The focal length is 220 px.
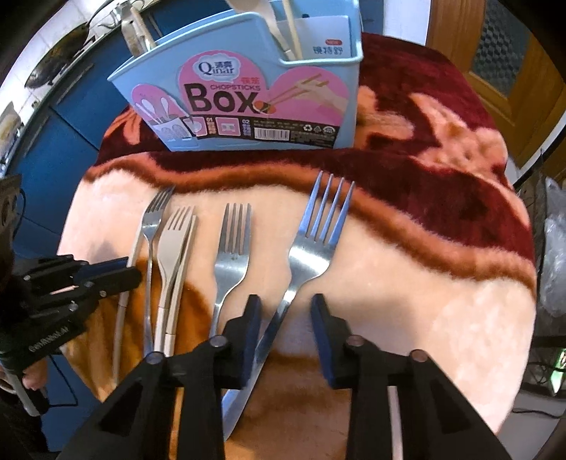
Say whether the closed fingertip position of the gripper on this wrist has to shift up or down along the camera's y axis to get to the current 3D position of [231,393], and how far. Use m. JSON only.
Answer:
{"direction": "down", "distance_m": 0.056}

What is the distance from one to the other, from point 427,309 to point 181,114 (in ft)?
0.719

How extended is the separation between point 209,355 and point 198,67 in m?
0.151

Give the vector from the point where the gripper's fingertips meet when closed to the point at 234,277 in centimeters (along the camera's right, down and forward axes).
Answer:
(-3.2, -1.6, 0.4)

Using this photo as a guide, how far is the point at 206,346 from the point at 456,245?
0.156 meters

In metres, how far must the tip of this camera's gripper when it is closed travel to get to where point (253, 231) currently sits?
0.051

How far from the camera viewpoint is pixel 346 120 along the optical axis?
0.414ft

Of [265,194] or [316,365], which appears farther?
[265,194]

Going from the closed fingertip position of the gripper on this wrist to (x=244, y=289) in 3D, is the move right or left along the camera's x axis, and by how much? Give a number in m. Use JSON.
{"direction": "left", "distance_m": 0.025}

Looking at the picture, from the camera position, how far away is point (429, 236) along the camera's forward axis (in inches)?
4.63

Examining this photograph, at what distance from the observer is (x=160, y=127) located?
0.152 metres

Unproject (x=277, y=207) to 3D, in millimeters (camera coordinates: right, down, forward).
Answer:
(-4, -25, 142)

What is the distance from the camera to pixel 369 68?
0.581 feet

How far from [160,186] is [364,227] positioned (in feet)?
0.571

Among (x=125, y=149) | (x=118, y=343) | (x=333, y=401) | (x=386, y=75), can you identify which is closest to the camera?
(x=333, y=401)

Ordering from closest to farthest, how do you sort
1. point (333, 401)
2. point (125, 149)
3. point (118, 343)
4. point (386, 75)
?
point (333, 401), point (118, 343), point (386, 75), point (125, 149)

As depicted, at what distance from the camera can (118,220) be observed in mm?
173

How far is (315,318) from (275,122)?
0.420ft

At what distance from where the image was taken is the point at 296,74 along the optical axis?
95 millimetres

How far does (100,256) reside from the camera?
168 millimetres

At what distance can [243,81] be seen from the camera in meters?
0.102

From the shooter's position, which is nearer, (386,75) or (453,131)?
(453,131)

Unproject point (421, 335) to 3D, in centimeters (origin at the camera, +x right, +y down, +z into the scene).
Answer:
(8.2, 5.4, 10.2)

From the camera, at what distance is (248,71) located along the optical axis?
94mm

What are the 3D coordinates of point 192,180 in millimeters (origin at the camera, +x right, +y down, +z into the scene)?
(-76, -54, 164)

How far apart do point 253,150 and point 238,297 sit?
0.114 m

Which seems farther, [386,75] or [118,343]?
[386,75]
